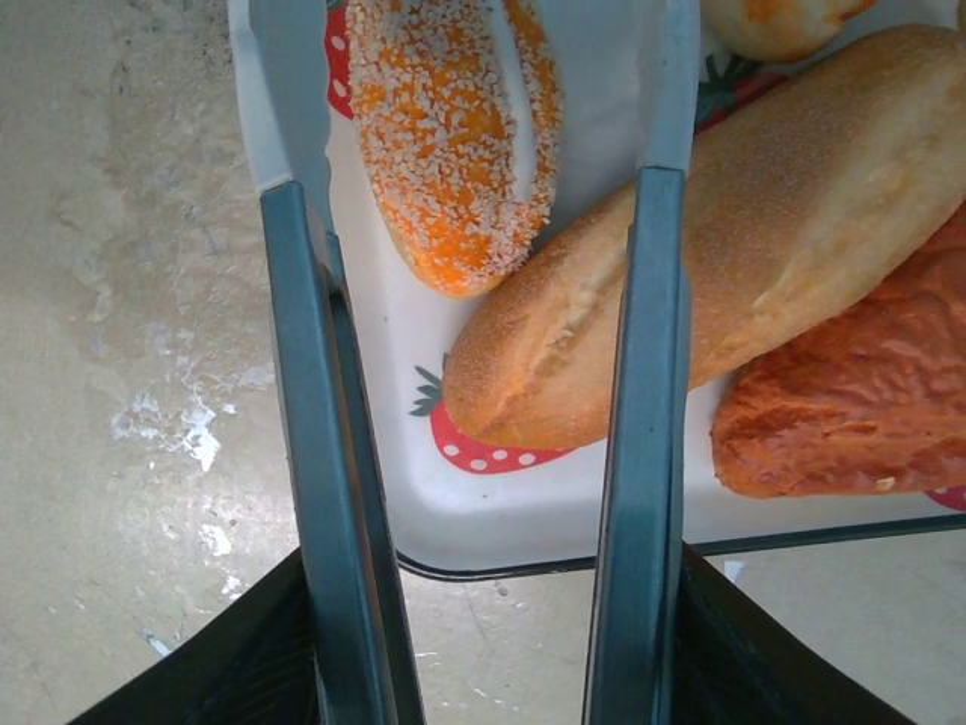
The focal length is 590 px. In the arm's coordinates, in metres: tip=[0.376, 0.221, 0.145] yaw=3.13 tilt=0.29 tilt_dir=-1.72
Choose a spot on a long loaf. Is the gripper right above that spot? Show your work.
Long loaf: at (756, 227)
Going straight down, the gripper lands at: (480, 400)
Error right in the image ≈ 0.076 m
Error up in the image ≈ 0.053 m
Image right, in the arm's axes = (cos(yaw), sin(yaw)) = (cos(3.13), sin(3.13)) = (-1.000, 0.012)
Image up, in the arm's axes = (-sin(yaw), cos(yaw)) = (-0.012, -1.000)
Move = error right × image right + error up × image up = 0.076 × (-1.000, 0.012) + 0.053 × (-0.012, -1.000) = (-0.077, -0.052) m
New position = tip + move = (0.376, 0.221) + (-0.077, -0.052) = (0.299, 0.169) m
Length of the move = √((-0.077)² + (-0.052)²) = 0.093 m
Lined up (within 0.02 m)? 0.093 ≥ 0.02, so no
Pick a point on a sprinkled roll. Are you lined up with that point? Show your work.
Sprinkled roll: at (453, 135)
Going straight down, the gripper lands at: (480, 400)
Error right in the image ≈ -0.007 m
Error up in the image ≈ 0.078 m
Image right, in the arm's axes = (cos(yaw), sin(yaw)) = (cos(3.13), sin(3.13)) = (-1.000, 0.012)
Image up, in the arm's axes = (-sin(yaw), cos(yaw)) = (-0.012, -1.000)
Move = error right × image right + error up × image up = -0.007 × (-1.000, 0.012) + 0.078 × (-0.012, -1.000) = (0.006, -0.078) m
New position = tip + move = (0.376, 0.221) + (0.006, -0.078) = (0.382, 0.143) m
Length of the move = √(0.006² + (-0.078)²) = 0.078 m
Lined up (within 0.02 m)? 0.078 ≥ 0.02, so no
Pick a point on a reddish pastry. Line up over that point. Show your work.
Reddish pastry: at (844, 391)
Going straight down, the gripper lands at: (480, 400)
Error right in the image ≈ 0.115 m
Error up in the image ≈ 0.002 m
Image right, in the arm's axes = (cos(yaw), sin(yaw)) = (cos(3.13), sin(3.13)) = (-1.000, 0.012)
Image up, in the arm's axes = (-sin(yaw), cos(yaw)) = (-0.012, -1.000)
Move = error right × image right + error up × image up = 0.115 × (-1.000, 0.012) + 0.002 × (-0.012, -1.000) = (-0.115, -0.001) m
New position = tip + move = (0.376, 0.221) + (-0.115, -0.001) = (0.261, 0.220) m
Length of the move = √((-0.115)² + (-0.001)²) = 0.115 m
Lined up before moving (within 0.02 m)? 0.115 ≥ 0.02, so no
